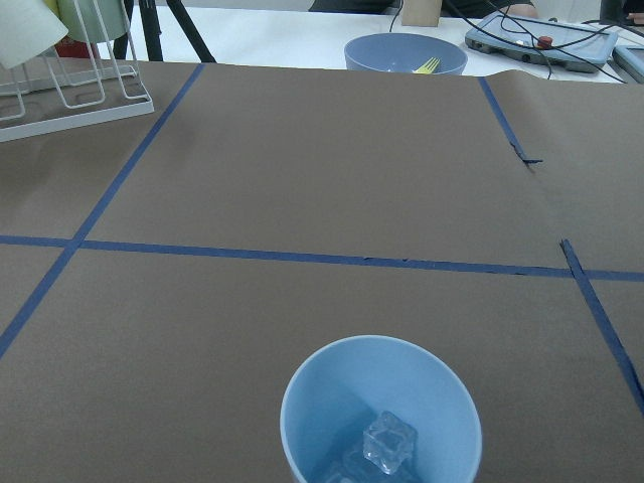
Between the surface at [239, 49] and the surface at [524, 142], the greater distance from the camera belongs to the surface at [239, 49].
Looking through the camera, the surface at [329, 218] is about 16 inches away.
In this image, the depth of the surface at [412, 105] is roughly 23 inches.
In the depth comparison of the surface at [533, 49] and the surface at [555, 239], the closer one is the surface at [555, 239].
